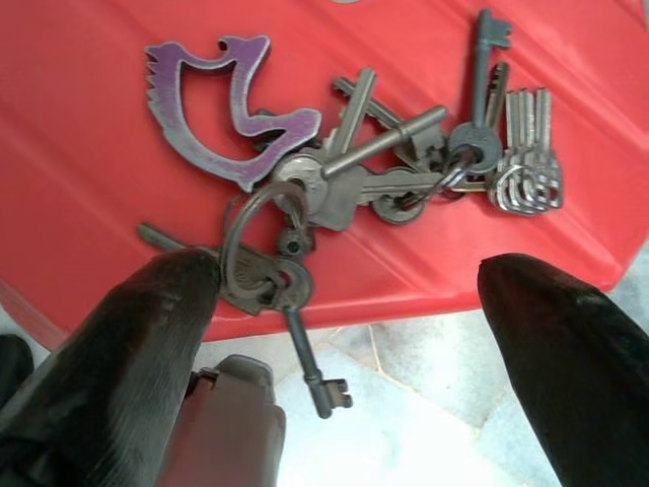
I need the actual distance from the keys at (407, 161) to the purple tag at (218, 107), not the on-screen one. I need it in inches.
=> 2.4 inches
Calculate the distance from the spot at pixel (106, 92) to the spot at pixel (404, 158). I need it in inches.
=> 3.7 inches
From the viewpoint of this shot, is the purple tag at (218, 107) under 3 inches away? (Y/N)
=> N
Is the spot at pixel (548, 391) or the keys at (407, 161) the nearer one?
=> the spot at pixel (548, 391)
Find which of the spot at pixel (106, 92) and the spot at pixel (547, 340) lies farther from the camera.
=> the spot at pixel (106, 92)
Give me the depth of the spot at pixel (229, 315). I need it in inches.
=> 4.7 inches
